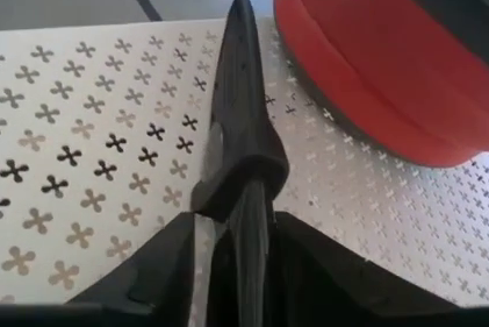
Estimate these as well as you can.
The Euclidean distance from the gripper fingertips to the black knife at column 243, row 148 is 2.5 cm.
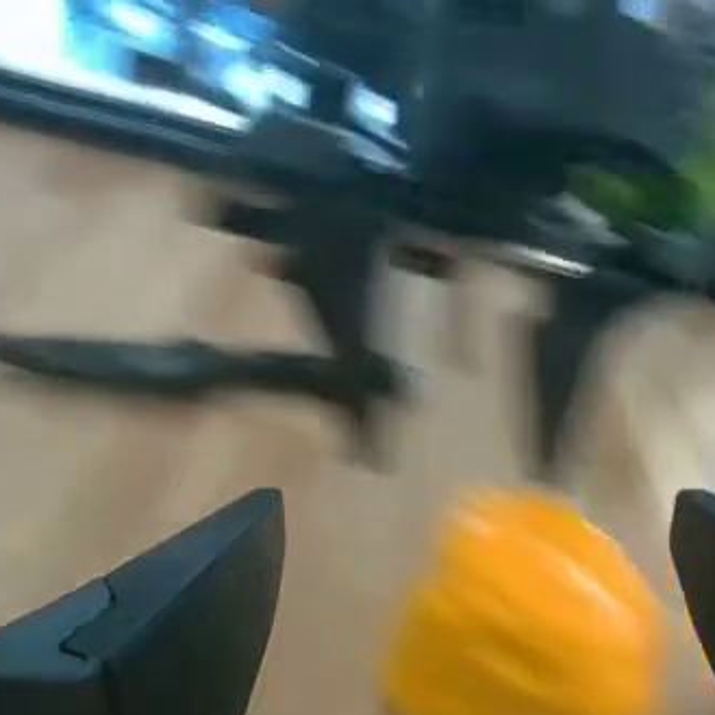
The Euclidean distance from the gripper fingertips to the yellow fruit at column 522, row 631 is 8.0 cm.
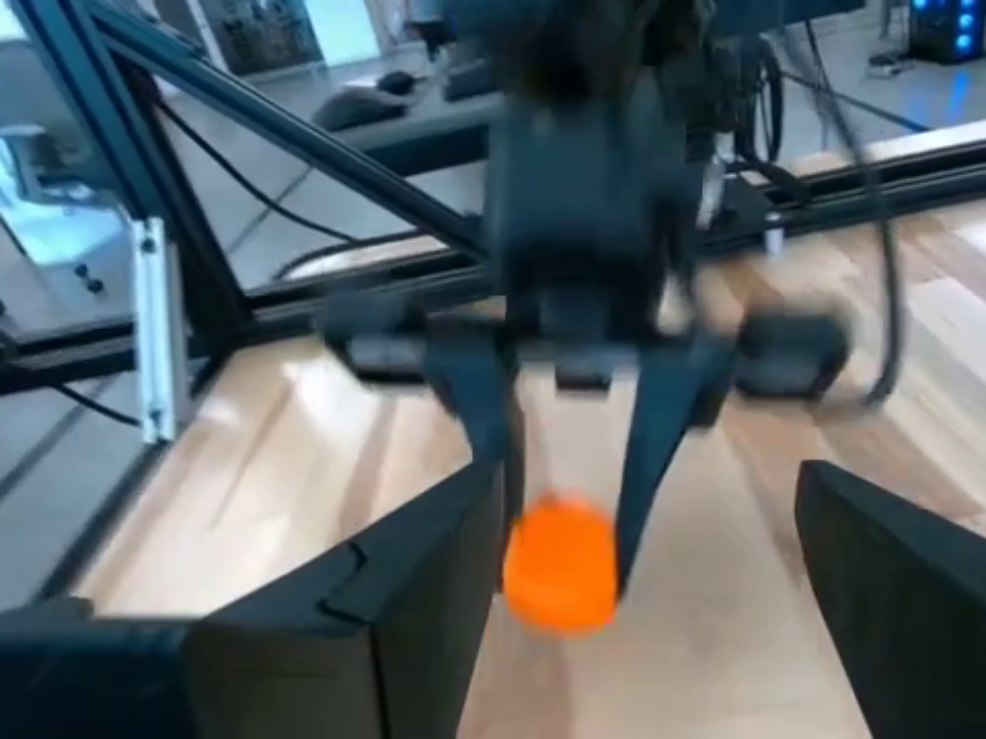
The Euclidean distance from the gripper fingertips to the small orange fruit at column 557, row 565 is 9.3 cm.
